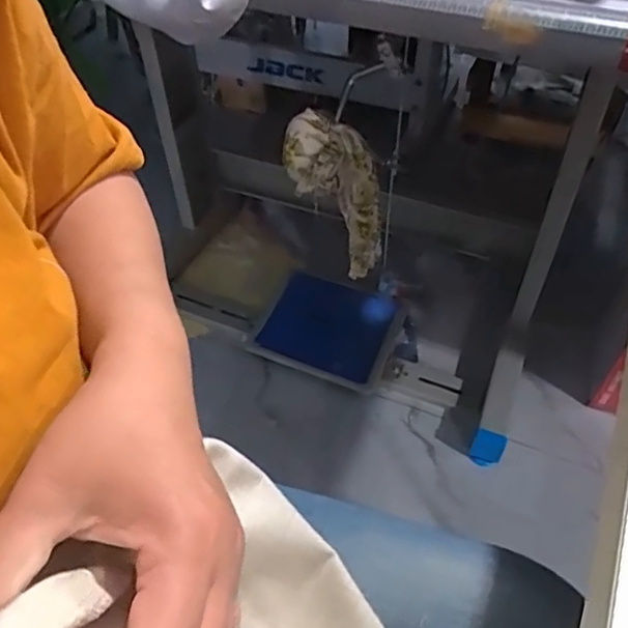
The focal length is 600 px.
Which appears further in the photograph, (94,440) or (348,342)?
(348,342)

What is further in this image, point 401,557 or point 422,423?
point 422,423

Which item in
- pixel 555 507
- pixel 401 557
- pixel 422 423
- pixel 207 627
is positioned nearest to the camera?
pixel 207 627

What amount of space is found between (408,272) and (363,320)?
0.549ft

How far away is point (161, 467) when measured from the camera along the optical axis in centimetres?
20.6

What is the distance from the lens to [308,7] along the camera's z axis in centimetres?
63.2

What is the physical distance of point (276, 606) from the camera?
0.357 metres

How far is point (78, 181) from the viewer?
337mm

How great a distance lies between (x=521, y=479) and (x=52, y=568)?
3.315 feet

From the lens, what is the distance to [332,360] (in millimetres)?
1312

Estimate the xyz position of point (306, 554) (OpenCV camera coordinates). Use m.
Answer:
(-0.005, 0.147, 0.366)

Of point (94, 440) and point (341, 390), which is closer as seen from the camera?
point (94, 440)

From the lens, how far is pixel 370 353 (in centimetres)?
125.8

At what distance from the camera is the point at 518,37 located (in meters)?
0.585

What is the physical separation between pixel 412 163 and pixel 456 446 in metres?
0.850

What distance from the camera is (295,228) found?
1.466 metres

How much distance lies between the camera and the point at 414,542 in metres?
0.398

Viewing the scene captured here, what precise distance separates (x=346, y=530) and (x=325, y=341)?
913mm

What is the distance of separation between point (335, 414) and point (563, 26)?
77.8 cm

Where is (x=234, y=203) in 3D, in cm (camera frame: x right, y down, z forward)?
(-19.3, -26.9, 146.4)

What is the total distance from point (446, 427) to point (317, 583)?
0.810 m

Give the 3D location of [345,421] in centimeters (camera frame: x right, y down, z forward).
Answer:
(6.1, 20.7, 115.9)

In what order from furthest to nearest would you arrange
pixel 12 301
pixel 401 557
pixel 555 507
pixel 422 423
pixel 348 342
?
pixel 348 342
pixel 422 423
pixel 555 507
pixel 401 557
pixel 12 301
